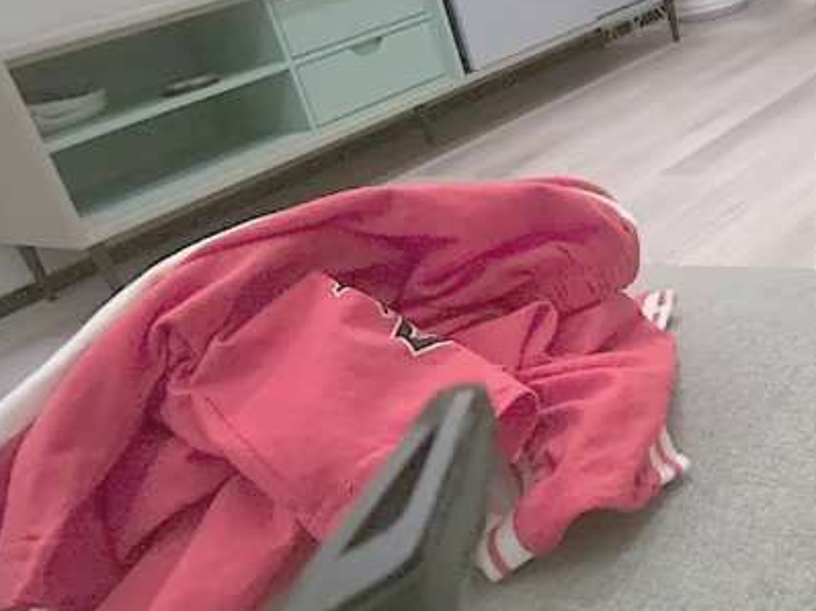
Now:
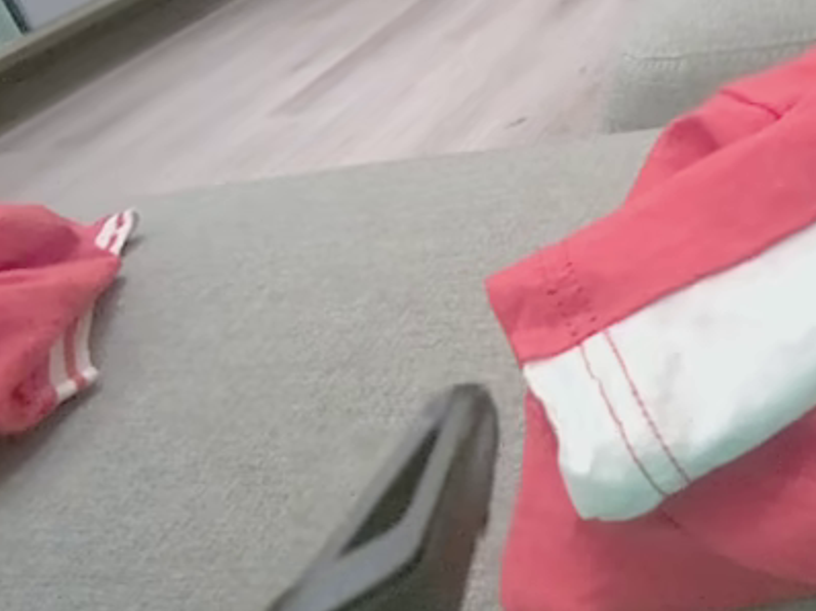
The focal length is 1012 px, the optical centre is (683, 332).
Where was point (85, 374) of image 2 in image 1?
[677, 461]
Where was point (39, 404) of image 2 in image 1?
[648, 487]
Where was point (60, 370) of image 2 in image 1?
[655, 453]
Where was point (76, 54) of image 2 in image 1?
[499, 94]
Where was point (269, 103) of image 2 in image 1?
[664, 161]
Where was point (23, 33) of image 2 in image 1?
[465, 73]
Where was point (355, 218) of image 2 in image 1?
out of view
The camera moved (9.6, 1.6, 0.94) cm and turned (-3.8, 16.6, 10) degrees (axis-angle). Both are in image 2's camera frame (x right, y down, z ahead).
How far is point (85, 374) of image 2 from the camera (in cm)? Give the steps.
Same point in image 1: (677, 461)
Lens distortion: small
With the camera's turn undone = (677, 461) rotated by (3.8, -16.6, -10) degrees = (395, 422)
Parallax in x = 395 - 85 = 310 px
Pixels from centre = 395 - 683 = -288 px
Depth = (focal length * move right - pixels from centre * move ahead) / parallax = (1012 * 9.6 - (-288) * 0.94) / 310 = (9715.2 - (-270.72)) / 310 = 9985.92 / 310 = 32.2 cm
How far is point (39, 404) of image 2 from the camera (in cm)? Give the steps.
Same point in image 1: (648, 487)
Lens distortion: small
With the camera's turn undone = (648, 487) rotated by (3.8, -16.6, -10) degrees = (369, 455)
Parallax in x = 369 - 39 = 330 px
Pixels from centre = 369 - 683 = -314 px
Depth = (focal length * move right - pixels from centre * move ahead) / parallax = (1012 * 9.6 - (-314) * 0.94) / 330 = (9715.2 - (-295.16)) / 330 = 10010.36 / 330 = 30.3 cm
